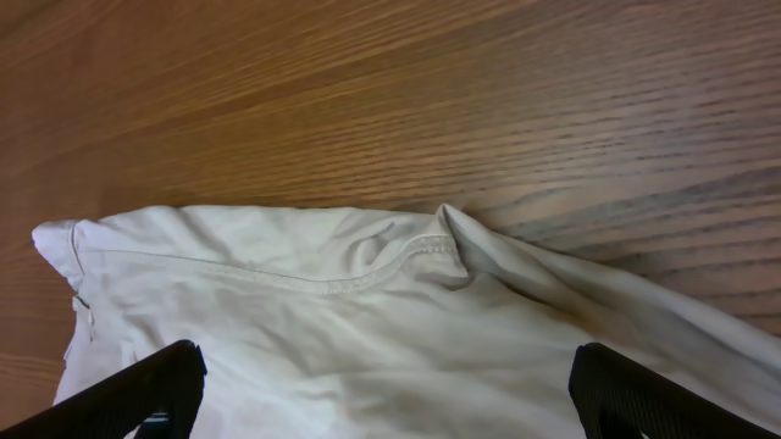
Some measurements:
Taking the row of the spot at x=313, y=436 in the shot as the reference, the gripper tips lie above it.
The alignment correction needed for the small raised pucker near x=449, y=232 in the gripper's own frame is 0.032 metres right and 0.020 metres down.
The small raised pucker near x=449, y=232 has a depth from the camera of 0.204 metres.
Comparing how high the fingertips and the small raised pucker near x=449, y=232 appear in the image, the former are lower.
